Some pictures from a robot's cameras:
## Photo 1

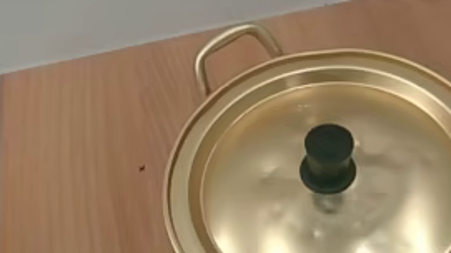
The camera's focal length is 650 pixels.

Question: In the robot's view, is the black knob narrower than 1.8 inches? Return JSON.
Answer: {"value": true}

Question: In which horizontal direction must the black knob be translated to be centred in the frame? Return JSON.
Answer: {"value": "left"}

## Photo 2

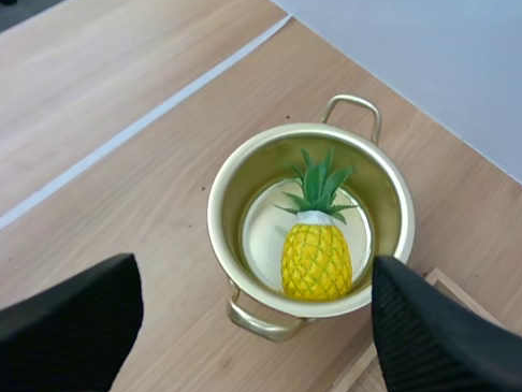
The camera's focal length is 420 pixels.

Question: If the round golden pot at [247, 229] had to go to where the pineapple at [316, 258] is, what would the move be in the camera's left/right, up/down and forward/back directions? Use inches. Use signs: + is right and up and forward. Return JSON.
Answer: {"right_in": 2.4, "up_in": -0.5, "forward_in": -2.4}

